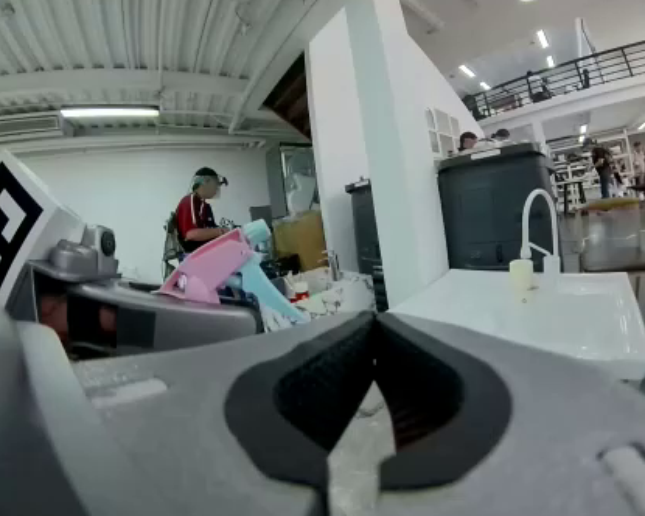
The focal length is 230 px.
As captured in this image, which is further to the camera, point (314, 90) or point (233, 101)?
point (233, 101)

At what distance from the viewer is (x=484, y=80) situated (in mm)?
4012

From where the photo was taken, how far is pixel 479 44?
10.966 feet

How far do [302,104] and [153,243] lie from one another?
311.0 cm

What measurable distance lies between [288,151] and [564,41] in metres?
6.712

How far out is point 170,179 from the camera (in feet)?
11.419

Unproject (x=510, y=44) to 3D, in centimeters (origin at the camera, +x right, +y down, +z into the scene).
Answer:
(422.7, -475.8, 283.3)

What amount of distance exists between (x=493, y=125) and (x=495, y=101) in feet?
2.658

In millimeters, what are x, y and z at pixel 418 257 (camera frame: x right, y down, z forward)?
(392, 8, 921)

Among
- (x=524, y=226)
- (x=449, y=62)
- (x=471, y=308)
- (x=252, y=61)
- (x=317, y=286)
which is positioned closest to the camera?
(x=524, y=226)

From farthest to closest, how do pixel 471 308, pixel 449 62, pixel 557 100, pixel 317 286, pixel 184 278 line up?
pixel 449 62 → pixel 557 100 → pixel 317 286 → pixel 471 308 → pixel 184 278

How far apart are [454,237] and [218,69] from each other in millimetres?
2979

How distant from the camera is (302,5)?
1166 millimetres

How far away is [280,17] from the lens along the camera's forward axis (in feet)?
4.608

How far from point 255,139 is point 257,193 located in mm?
971

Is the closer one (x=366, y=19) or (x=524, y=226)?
(x=524, y=226)

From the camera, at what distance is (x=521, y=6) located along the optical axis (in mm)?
2110

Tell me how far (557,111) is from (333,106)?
527.6 centimetres

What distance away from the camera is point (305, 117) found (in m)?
2.733

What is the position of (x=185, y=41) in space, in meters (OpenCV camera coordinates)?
(-1.452, -1.938, 1.558)

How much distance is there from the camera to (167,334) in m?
0.121

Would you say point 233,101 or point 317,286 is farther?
point 233,101

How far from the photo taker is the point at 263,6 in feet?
4.176
